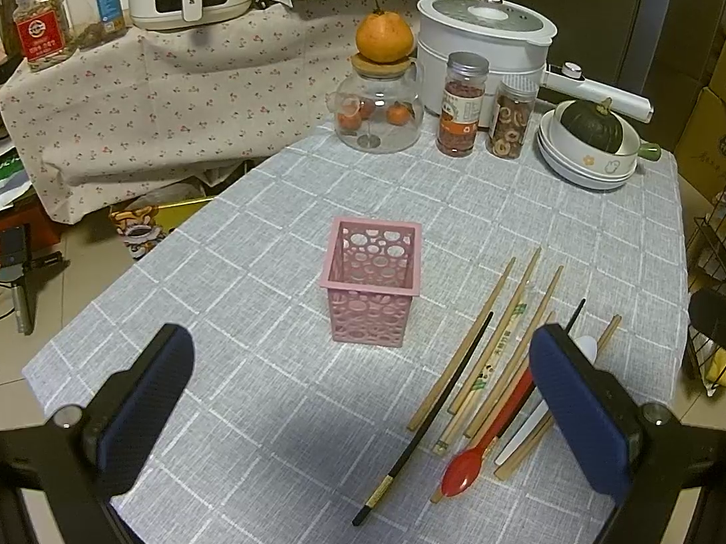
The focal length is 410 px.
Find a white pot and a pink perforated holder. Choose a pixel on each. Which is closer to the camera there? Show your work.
White pot: pixel (512, 36), depth ≈ 51.6 cm
Pink perforated holder: pixel (372, 261), depth ≈ 39.4 cm
Comparison: 39.4 < 51.6
Closer to the camera: pink perforated holder
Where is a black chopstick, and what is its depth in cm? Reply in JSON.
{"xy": [383, 487], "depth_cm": 27.7}
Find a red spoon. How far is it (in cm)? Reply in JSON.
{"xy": [464, 469], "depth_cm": 27.3}
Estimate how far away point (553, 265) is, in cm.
45.3
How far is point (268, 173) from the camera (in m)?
0.56
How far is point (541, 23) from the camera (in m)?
0.58
